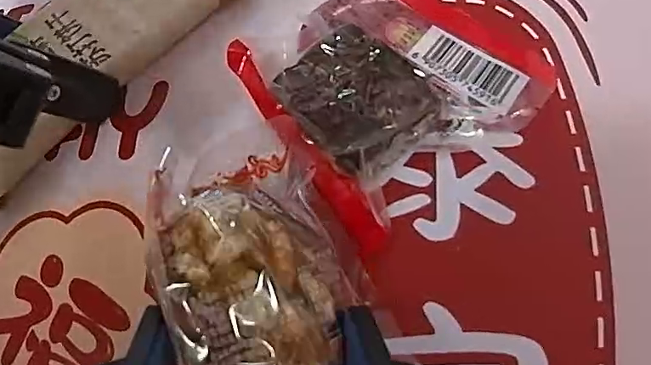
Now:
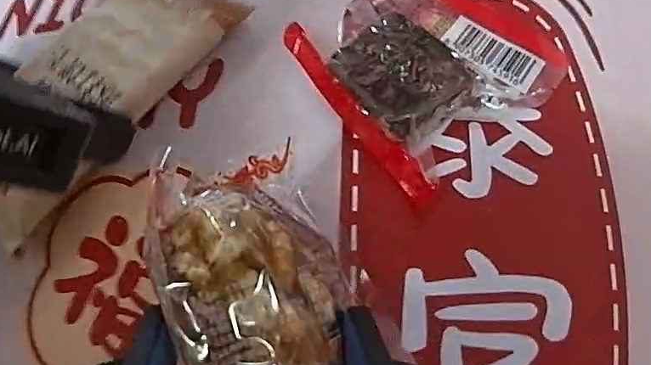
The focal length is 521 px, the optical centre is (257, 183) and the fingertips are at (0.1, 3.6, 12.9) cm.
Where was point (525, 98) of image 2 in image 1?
[504, 121]
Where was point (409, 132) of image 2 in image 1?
[359, 166]
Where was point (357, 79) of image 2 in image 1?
[300, 105]
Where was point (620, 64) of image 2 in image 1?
[617, 73]
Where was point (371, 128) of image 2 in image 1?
[318, 160]
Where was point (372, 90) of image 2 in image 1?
[317, 118]
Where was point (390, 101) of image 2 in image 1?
[338, 130]
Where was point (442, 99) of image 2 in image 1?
[401, 126]
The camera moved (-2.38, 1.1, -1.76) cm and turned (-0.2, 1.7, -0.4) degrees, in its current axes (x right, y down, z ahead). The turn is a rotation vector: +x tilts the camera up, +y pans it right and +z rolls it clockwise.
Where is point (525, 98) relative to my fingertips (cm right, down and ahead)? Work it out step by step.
In image 1: (504, 121)
Lens distortion: too large to triangulate
Estimated depth ≈ 16.8 cm
Right of the camera ≈ 9.7 cm
Down from the camera ≈ -3.1 cm
From the fingertips = (right, down, depth) - fingertips = (9.7, -3.1, 16.8) - (0.1, 3.6, 12.9) = (9.6, -6.7, 3.9) cm
Would closing now pinch that exact spot? no
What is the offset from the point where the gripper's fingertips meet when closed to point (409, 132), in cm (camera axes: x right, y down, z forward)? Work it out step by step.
In image 1: (359, 166)
Lens distortion: small
Without the rotation = (359, 166) rotated by (0.2, -1.7, 0.4) degrees = (343, 165)
Parallax in x = 343 - 409 = -66 px
Pixels from centre = 343 - 257 = 86 px
Depth = (focal length * move right - pixels from centre * move ahead) / parallax = (521 * (-2.38) - 86 * (-1.76)) / (-66) = (-1239.98 - (-151.36)) / (-66) = -1088.62 / (-66) = 16.5 cm
Right of the camera ≈ 5.0 cm
Down from the camera ≈ -1.7 cm
From the fingertips = (right, down, depth) - fingertips = (5.0, -1.7, 16.5) - (0.1, 3.6, 12.9) = (4.9, -5.3, 3.6) cm
Would closing now pinch that exact spot? no
